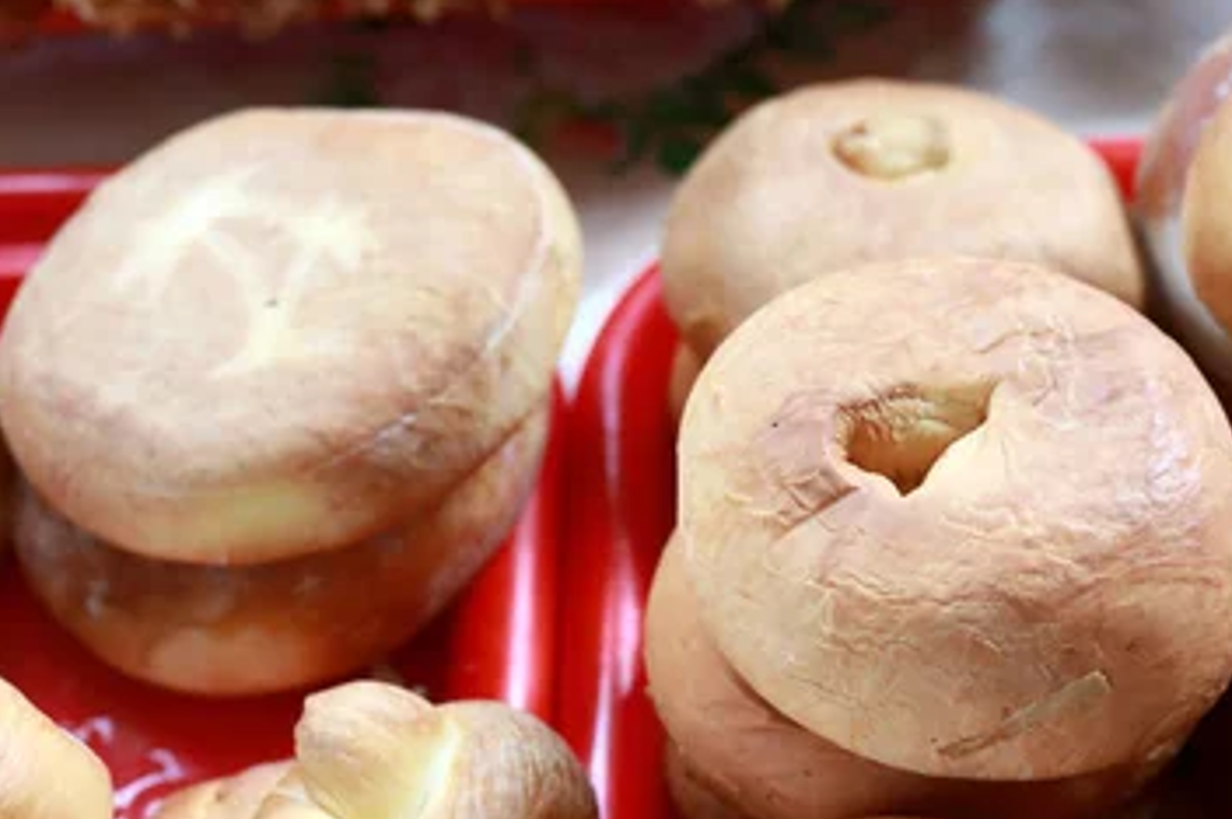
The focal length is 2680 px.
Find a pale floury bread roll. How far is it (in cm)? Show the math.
Position in the image: (285, 330)
Opposite edges: (12, 442), (572, 211)
Span in pixels = √((572 - 12)² + (442 - 211)²) = 606 px
Real span ≈ 13.2 cm
Depth = focal length × real span / span in pixels = 2680 × 13.2 / 606 = 58.4 cm
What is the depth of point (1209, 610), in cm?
50.6
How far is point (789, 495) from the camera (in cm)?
49.8
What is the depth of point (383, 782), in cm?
52.5
